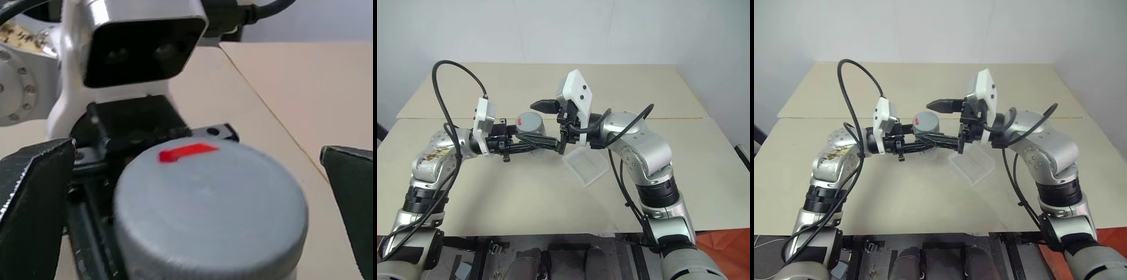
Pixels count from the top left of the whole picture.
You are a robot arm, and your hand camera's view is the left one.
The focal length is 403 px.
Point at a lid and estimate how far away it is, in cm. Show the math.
Position in the image: (209, 213)
Endpoints: (115, 216), (306, 216)
Size in the image = 306 − 115 = 191 px
Physical size ≈ 4.7 cm
Distance from the camera = focal length × physical size / size in the image = 403 × 4.7 / 191 = 9.9 cm
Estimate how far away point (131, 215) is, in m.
0.095
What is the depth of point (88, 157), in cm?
15.4
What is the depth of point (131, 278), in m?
0.097
